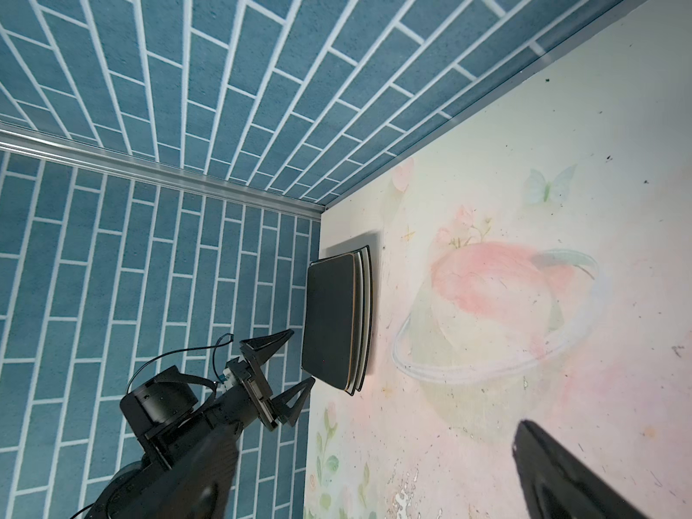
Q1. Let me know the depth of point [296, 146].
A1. about 515 millimetres

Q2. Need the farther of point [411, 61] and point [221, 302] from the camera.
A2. point [221, 302]

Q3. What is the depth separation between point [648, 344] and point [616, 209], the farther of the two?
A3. about 28 millimetres

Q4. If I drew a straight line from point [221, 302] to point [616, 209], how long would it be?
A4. about 669 millimetres

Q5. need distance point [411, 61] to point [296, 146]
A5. about 246 millimetres

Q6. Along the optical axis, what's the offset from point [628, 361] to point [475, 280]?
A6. about 123 millimetres

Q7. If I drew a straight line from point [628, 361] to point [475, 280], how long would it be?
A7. about 144 millimetres

